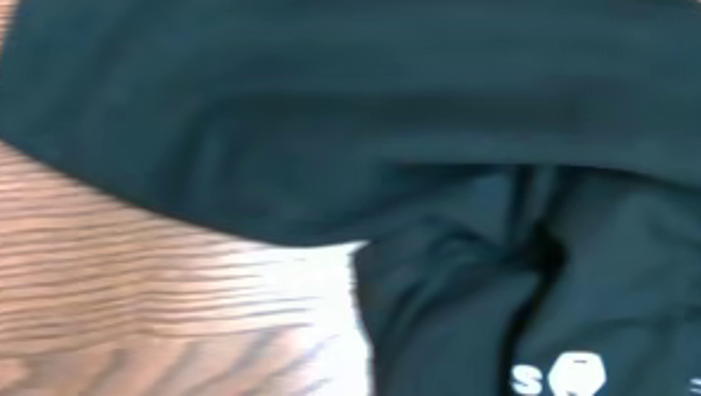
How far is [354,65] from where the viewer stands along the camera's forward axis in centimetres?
33.3

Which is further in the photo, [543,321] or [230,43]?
[230,43]

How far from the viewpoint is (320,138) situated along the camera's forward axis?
32.6 cm

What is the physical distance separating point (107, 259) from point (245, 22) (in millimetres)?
115

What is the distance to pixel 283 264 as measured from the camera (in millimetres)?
332

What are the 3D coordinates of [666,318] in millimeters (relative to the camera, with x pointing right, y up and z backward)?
(139, -53, -328)

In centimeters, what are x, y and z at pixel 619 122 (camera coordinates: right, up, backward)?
(11.3, 3.2, -32.1)

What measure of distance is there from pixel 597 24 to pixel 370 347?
0.564 feet

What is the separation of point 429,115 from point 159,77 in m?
0.11

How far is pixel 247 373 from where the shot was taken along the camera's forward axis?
1.067 ft

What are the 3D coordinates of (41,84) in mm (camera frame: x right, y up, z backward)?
(-128, 47, -329)

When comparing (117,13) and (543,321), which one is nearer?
(543,321)

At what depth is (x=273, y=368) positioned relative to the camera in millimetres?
326

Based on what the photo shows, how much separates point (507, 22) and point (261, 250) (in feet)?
0.48

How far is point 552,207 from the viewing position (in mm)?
322

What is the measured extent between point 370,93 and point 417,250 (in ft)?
0.23

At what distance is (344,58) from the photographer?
33.3cm

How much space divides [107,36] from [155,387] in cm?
14.8

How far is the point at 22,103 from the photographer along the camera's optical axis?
0.33 metres

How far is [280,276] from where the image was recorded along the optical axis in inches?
13.03
